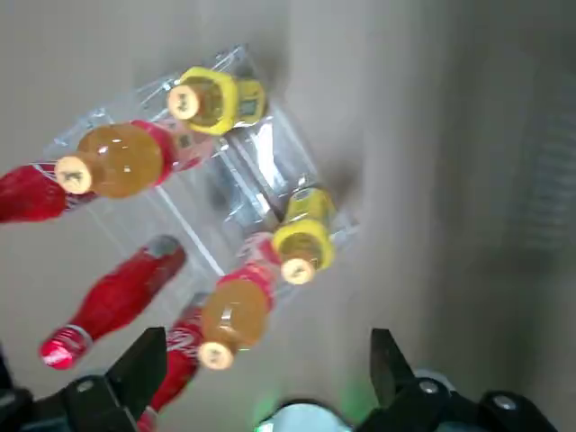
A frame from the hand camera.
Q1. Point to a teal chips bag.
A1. I don't see any teal chips bag in this image.

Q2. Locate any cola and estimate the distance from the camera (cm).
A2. 117,301, 31.3cm

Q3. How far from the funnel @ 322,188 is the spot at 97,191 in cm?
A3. I can't spot any funnel.

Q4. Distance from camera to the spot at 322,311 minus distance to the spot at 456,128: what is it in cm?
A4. Around 12.5cm, I think.

